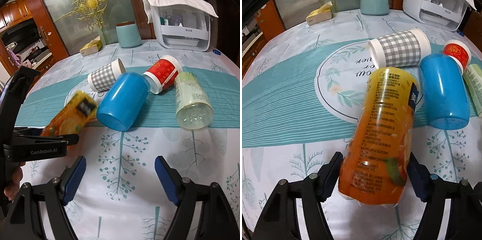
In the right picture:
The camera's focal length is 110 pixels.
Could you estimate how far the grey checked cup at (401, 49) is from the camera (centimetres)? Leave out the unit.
13.1
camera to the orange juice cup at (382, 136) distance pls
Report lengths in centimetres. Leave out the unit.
8.2
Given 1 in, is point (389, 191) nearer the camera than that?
no
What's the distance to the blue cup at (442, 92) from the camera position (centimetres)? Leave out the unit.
10.4
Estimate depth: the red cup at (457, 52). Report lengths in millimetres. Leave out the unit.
126
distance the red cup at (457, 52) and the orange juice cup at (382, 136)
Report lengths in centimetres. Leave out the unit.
21.6
